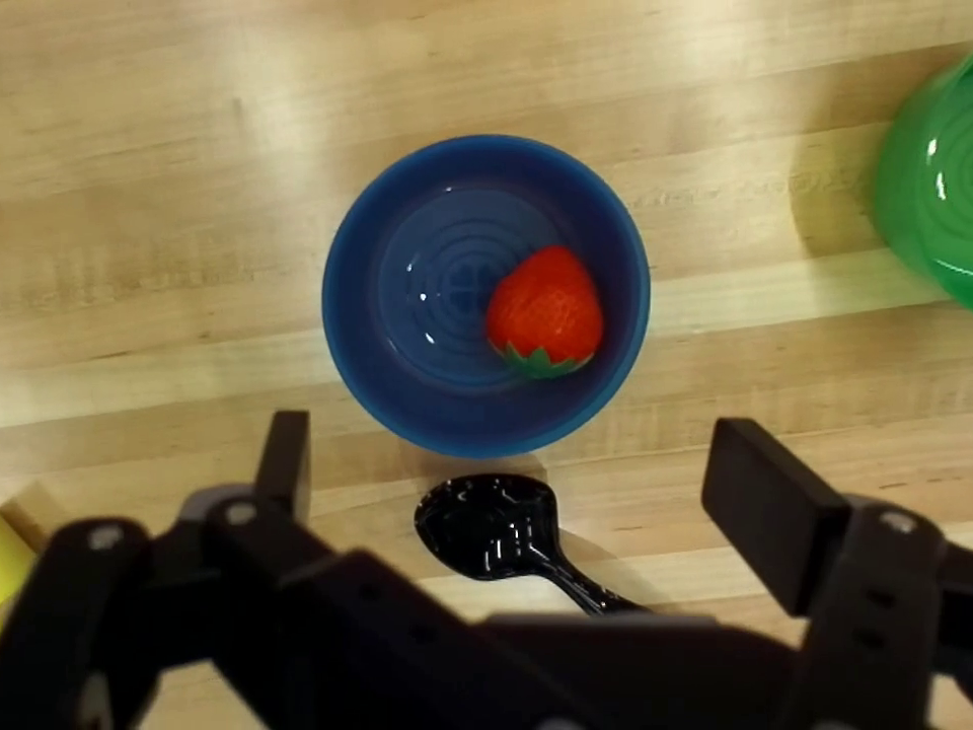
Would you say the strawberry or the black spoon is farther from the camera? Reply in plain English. Looks like the black spoon.
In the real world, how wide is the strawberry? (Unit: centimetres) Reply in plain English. It measures about 4.3 cm.
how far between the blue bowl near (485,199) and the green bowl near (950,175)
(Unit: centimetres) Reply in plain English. 19.1 cm
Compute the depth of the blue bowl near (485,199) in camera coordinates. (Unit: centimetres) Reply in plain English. 30.0 cm from the camera.
